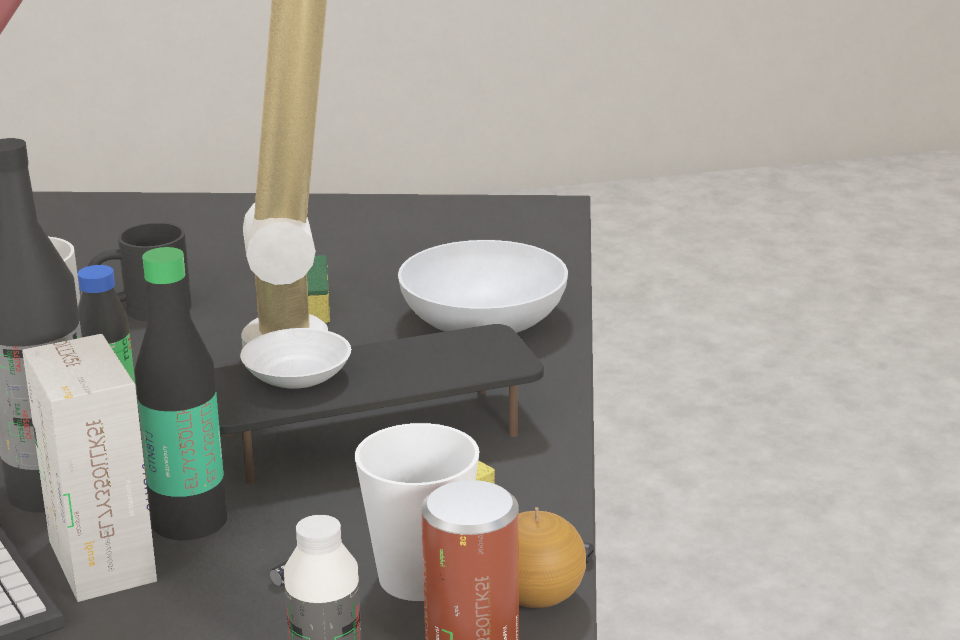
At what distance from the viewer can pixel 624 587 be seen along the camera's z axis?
259.8 centimetres

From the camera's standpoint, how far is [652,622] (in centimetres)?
251.5

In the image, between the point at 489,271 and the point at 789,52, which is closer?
the point at 489,271

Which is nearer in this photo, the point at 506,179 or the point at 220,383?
the point at 220,383

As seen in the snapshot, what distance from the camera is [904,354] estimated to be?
3299 millimetres

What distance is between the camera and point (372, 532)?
1.253m

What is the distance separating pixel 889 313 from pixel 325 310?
203.3 centimetres

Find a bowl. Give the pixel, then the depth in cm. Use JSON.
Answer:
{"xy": [483, 284], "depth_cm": 174.4}

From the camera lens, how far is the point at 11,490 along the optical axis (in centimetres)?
138.5

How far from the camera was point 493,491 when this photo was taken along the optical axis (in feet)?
3.829

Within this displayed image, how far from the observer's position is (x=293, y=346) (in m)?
1.485

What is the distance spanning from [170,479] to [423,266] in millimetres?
479

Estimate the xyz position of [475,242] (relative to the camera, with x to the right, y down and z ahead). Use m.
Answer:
(-0.005, -0.079, 1.746)

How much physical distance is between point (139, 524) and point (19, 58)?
2682 millimetres

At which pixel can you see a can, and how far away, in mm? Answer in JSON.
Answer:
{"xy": [470, 562], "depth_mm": 1137}

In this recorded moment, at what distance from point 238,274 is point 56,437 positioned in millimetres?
620

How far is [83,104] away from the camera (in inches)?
149.88

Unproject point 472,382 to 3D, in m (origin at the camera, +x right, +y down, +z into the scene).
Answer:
(-0.006, 0.053, 1.444)

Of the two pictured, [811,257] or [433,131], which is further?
[433,131]
